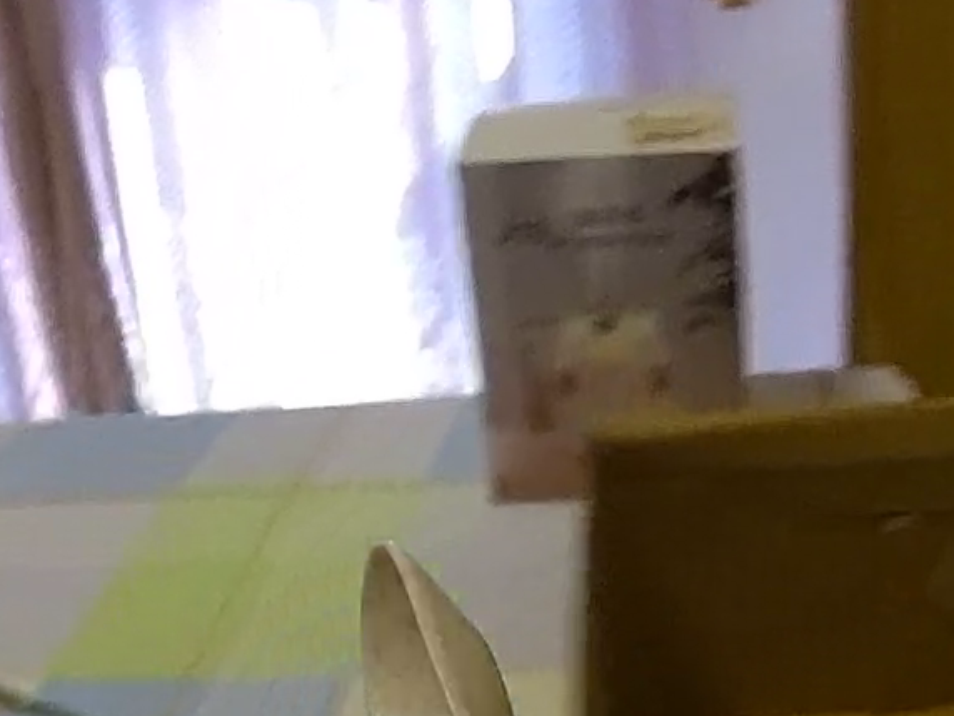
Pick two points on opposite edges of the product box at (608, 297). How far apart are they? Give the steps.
Real size ≈ 12.4 cm
Edges: (477, 306), (739, 289)
Apparent size = √((739 − 477)² + (306 − 289)²) = 263 px
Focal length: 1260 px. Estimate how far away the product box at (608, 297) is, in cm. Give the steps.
Depth = focal length × real size ÷ apparent size = 1260 × 12.4 ÷ 263 = 59.4 cm
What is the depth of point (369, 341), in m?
1.627
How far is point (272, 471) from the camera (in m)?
0.701
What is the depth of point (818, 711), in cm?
45.9
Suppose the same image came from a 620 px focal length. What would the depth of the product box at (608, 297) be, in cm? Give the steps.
Depth = focal length × real size ÷ apparent size = 620 × 12.4 ÷ 263 = 29.2 cm
